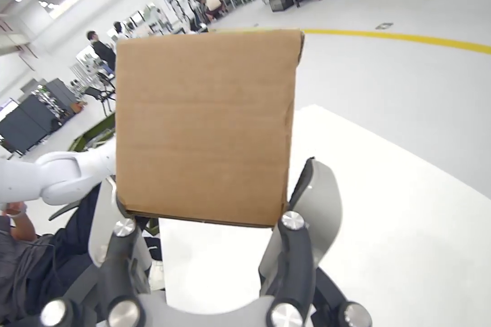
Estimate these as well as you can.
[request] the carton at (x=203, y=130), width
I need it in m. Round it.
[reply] 0.08 m
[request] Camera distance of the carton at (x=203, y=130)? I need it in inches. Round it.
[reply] 4 in
